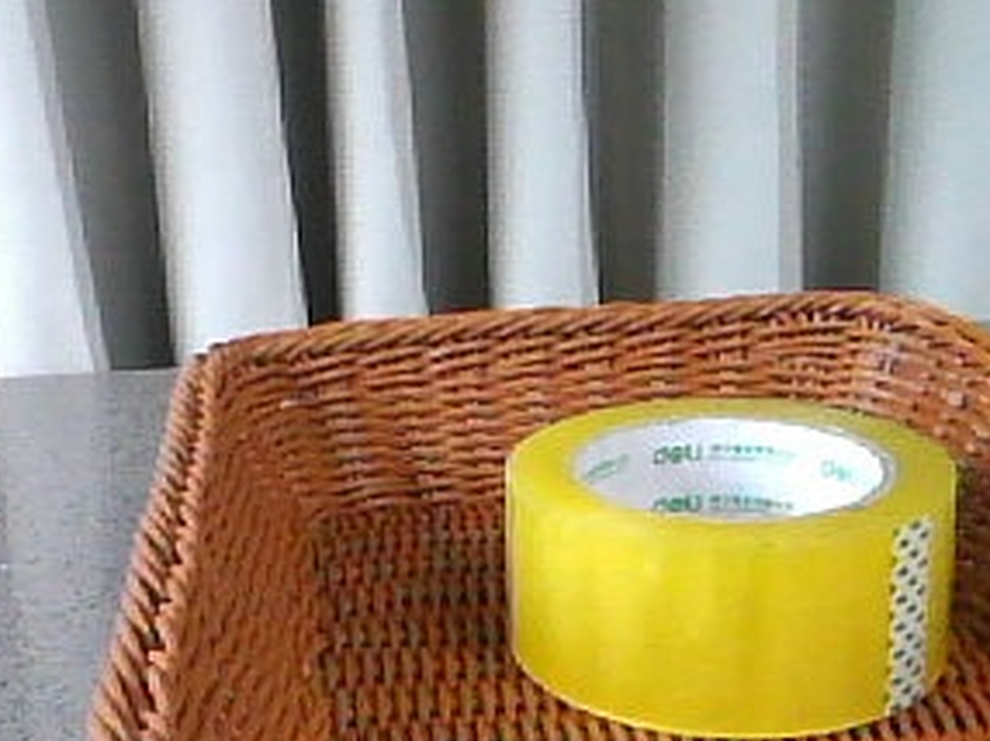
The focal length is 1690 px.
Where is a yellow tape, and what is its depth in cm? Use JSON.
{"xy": [732, 562], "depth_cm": 37.9}
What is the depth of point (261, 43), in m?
0.744
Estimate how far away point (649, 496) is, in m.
0.466
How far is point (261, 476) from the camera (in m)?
0.511
